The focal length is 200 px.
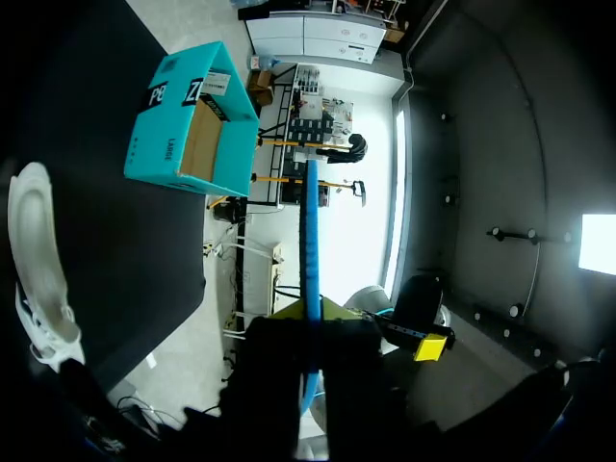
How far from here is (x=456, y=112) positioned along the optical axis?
2392mm

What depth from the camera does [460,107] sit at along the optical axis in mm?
2267

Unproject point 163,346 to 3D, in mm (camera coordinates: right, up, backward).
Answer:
(-1244, -1004, -1115)

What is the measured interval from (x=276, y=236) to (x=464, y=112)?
12.313ft

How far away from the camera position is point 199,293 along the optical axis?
614mm

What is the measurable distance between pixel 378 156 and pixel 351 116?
0.85 metres

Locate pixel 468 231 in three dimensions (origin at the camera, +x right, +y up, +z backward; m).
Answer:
(2.316, -0.074, -2.367)

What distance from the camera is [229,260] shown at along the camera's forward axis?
2.87 m

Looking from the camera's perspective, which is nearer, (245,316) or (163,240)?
(163,240)

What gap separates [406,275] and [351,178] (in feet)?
5.96

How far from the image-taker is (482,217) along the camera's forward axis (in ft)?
6.77

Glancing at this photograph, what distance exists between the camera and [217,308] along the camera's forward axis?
7.780 feet

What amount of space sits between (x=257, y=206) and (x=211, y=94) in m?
2.72

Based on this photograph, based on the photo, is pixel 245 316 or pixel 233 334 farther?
pixel 245 316

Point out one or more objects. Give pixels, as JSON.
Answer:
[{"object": "insole", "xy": [310, 242]}]

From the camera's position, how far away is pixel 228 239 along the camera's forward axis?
2769 mm

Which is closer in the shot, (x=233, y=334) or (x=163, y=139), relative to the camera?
(x=163, y=139)

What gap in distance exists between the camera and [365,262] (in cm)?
318.7
